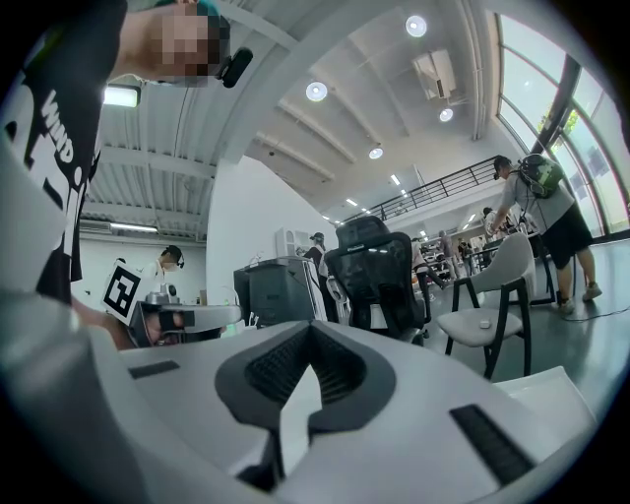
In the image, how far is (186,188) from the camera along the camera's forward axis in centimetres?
198.9

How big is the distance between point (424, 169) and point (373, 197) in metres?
2.468

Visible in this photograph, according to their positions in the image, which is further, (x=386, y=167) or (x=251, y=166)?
(x=386, y=167)

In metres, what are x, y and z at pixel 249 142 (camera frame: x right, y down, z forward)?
(-0.709, -1.177, 1.350)

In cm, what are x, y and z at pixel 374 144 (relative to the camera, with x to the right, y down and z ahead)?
(239.5, -415.6, 492.1)

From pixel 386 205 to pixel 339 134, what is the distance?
3.383 meters

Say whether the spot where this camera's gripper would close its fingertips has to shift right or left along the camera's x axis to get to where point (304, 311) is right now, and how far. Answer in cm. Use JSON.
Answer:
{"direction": "left", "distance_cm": 7.6}

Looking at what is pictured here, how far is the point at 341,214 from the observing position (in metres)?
7.463

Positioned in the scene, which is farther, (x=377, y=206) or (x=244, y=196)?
(x=377, y=206)

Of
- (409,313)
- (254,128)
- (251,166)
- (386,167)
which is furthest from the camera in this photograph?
(386,167)

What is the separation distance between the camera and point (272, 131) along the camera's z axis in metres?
4.195

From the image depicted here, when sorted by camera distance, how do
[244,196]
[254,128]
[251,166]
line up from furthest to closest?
[251,166] → [244,196] → [254,128]

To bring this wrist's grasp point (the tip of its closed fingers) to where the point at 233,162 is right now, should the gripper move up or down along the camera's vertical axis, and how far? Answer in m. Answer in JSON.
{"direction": "up", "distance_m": 1.128}

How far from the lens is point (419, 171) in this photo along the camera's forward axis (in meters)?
4.430

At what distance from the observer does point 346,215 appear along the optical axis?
7.331 metres

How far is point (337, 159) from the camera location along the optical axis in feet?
18.920

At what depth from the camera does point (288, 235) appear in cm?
276.0

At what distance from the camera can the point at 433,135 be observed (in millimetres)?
3632

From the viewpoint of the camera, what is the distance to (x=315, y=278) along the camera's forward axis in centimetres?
155.2

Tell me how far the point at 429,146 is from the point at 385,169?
6.294ft

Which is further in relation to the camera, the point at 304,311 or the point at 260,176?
the point at 260,176

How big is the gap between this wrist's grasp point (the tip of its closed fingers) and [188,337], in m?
0.164

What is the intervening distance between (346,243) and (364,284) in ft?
0.917

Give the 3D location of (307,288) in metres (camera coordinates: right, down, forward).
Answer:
(-0.060, 0.374, 1.361)

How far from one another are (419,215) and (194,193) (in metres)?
6.055

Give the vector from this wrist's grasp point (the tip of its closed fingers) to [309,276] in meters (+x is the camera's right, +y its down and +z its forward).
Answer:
(-0.037, 0.214, 1.342)

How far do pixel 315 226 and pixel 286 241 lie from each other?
4.191 feet
